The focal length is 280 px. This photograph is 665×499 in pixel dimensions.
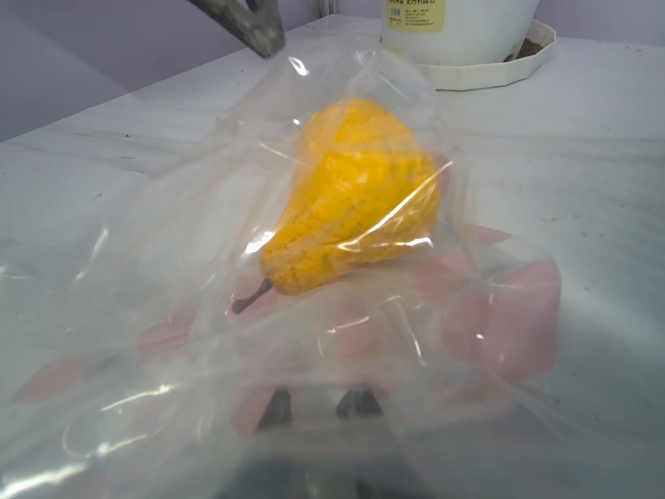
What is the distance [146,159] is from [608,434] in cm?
30.9

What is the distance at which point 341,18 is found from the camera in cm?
47.5

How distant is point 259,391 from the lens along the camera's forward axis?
0.104 m

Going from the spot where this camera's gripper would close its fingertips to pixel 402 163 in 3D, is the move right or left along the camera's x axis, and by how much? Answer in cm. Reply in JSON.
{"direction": "right", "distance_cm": 3.0}

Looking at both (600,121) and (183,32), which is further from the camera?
(183,32)

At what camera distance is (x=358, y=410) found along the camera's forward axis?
0.324ft

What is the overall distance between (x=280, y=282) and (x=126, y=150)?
0.745 ft

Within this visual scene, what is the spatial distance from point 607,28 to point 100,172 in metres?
0.533

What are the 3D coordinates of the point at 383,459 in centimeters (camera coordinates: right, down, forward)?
(1.2, 4.5, 6.5)

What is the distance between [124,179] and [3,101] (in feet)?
0.867

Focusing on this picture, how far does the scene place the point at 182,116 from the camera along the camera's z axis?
27.8 cm

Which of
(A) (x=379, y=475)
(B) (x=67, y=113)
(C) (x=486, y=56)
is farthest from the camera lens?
(B) (x=67, y=113)

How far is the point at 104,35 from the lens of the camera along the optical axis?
341 millimetres

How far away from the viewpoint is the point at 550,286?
0.420ft

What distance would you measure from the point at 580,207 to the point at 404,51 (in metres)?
0.197

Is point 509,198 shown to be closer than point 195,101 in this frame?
Yes

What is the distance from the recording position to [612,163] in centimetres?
17.6

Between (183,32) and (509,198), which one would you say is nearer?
(509,198)

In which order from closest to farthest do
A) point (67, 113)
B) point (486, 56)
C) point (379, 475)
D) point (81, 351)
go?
point (379, 475), point (81, 351), point (486, 56), point (67, 113)

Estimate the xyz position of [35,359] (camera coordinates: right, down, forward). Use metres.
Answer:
(-0.137, 0.047, 0.123)

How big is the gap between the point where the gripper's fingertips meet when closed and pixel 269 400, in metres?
0.020

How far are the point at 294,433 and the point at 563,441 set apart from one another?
87 millimetres

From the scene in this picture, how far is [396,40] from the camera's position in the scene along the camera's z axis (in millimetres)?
264

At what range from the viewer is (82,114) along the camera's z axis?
0.311 m

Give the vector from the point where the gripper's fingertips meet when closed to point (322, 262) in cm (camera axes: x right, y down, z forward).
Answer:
(0.0, -4.4, 1.9)

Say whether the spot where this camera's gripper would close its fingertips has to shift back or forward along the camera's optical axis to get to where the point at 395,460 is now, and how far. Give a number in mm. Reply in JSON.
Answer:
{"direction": "back", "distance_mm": 31}

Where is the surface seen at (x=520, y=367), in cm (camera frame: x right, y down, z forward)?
(6.9, 4.0, 10.7)
